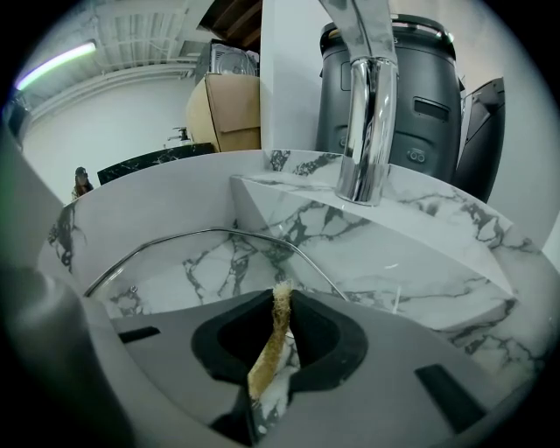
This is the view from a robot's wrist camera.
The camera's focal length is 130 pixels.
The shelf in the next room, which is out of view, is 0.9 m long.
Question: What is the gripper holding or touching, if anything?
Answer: A thin, tan object with a frayed, bristly end

Question: I want to know how far the point at (249, 178) is from the camera. A rough figure will do.
Answer: approx. 0.20 m

Question: what's the gap in depth from the point at (351, 149) to the point at (333, 260)
A rough figure will do.
Answer: approx. 0.02 m

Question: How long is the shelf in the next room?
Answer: The shelf in the next room is 0.9 m long.

Question: Checking: how far is the spot at pixel (367, 115) from my camera right now? A rough figure will do.
Answer: approx. 0.08 m

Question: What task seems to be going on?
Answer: Possibly cleaning the sink

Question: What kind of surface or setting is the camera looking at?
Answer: A white marble-patterned sink

Question: Is the point at (259, 107) nearer to the point the photo was taken from than the point at (353, 169)?
Answer: no

